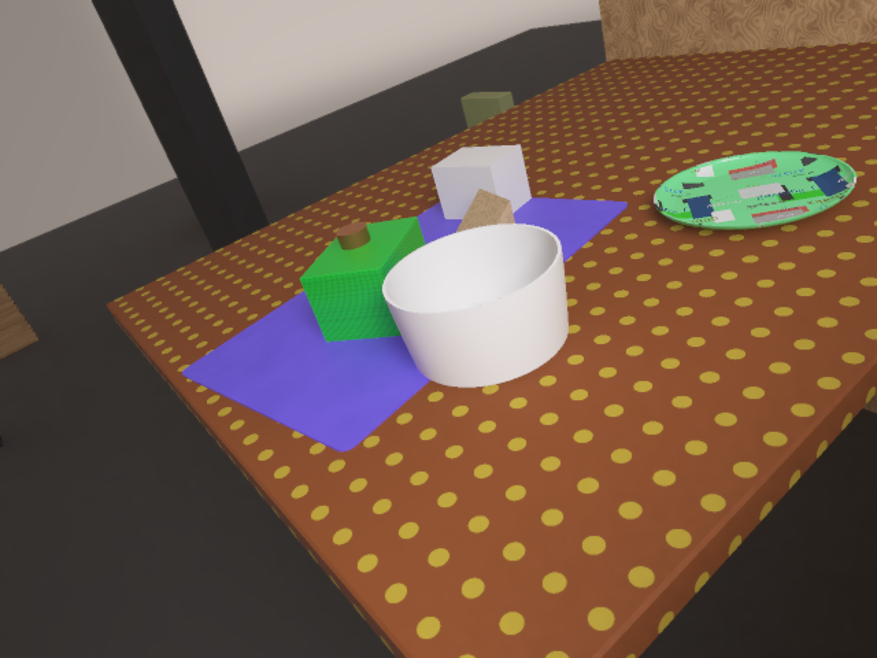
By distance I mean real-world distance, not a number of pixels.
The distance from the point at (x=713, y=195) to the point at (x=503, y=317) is 0.305 m.
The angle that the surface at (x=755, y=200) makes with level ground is 0 degrees.
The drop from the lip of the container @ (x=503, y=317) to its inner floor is 0.062 m.
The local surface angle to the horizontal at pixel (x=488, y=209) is 42 degrees.
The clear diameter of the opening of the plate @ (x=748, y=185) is 0.157 m.
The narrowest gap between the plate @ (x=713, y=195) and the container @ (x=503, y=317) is 0.139 m.
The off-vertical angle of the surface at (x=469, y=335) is 4 degrees.
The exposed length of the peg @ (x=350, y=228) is 0.013 m.
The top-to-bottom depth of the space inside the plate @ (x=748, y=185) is 0.010 m.
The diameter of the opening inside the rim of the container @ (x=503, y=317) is 0.126 m.
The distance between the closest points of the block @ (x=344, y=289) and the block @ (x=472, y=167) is 0.121 m.
